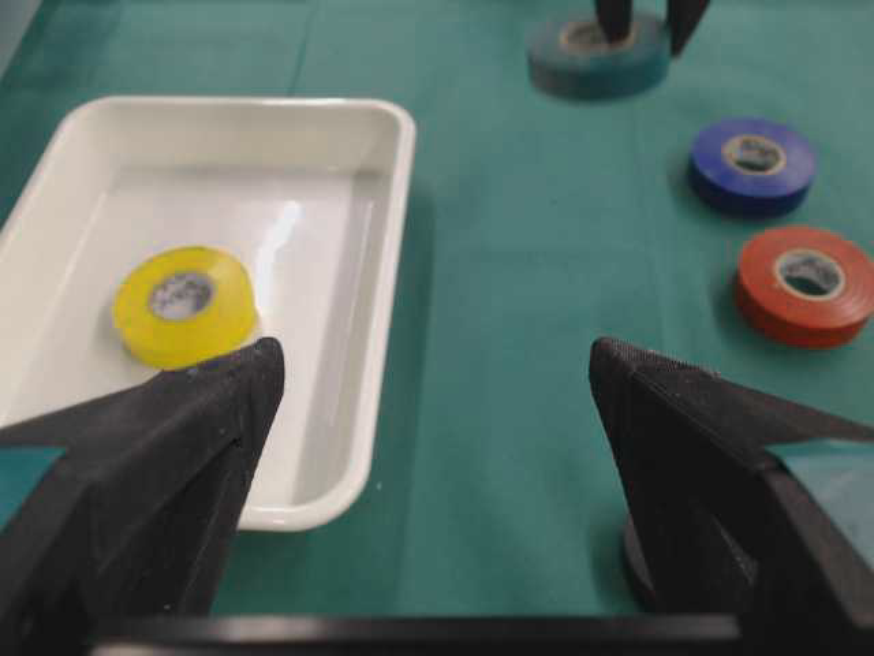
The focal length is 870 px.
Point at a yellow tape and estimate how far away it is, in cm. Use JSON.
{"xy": [183, 310], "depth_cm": 47.5}
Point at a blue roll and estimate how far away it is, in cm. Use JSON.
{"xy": [751, 164], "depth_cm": 54.7}
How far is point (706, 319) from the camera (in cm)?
48.4
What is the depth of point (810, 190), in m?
0.547
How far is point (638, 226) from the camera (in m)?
0.532
